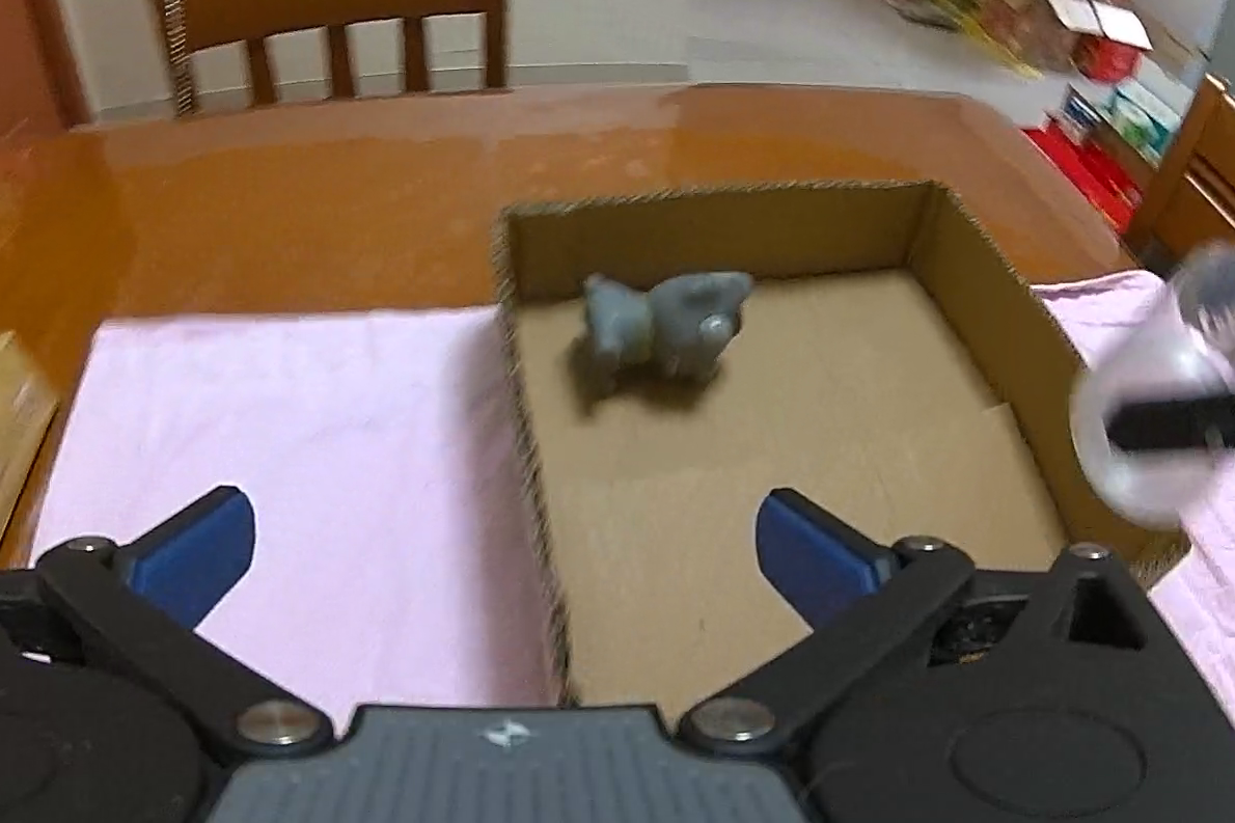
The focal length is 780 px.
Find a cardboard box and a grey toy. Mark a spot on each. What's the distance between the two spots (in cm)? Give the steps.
Cardboard box: at (898, 380), depth ≈ 34.9 cm
Grey toy: at (679, 328), depth ≈ 32.1 cm
Offset across the image ≈ 12.5 cm
Depth offset = 34.9 - 32.1 = 2.8 cm
Total distance = √(offset across the image² + depth offset²) = √(12.5² + 2.8²) = 12.8 cm
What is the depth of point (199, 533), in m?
0.116
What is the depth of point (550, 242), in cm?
36.9
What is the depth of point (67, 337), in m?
0.394
